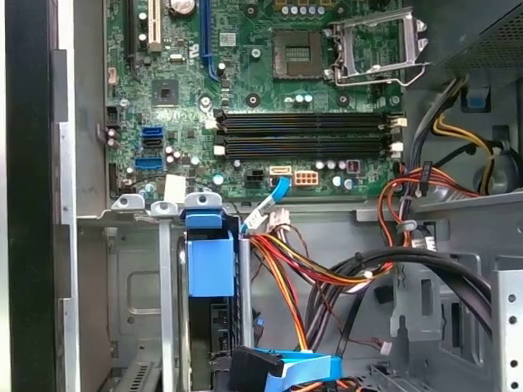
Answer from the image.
Ranking the blue plastic latch at [211, 257] and the green motherboard at [269, 50] by depth, the farther comes out as the green motherboard.
The distance from the blue plastic latch at [211, 257] to the green motherboard at [269, 50] is 22.2cm.
A grasp on the blue plastic latch at [211, 257] requires a jaw opening of about 2.2cm.
